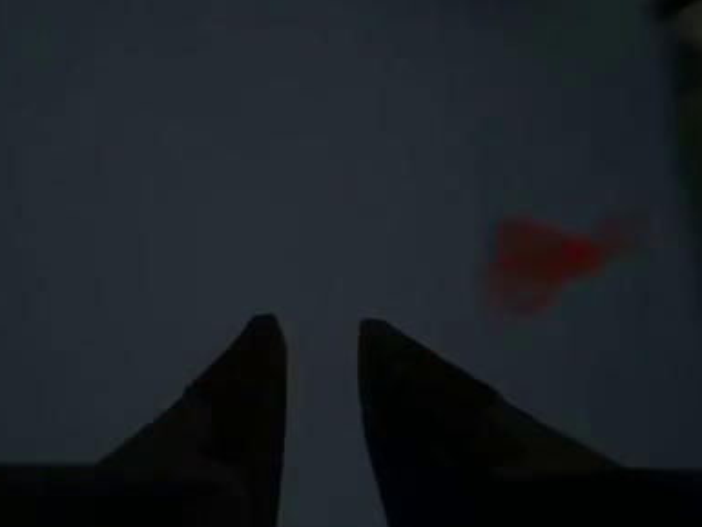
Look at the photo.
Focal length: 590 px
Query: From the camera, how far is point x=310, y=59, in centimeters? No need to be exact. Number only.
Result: 34
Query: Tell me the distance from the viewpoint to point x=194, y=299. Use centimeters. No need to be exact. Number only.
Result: 27
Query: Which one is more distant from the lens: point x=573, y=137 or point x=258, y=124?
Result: point x=573, y=137
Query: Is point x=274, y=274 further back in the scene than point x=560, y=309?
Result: no
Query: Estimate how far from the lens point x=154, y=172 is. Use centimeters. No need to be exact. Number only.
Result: 28
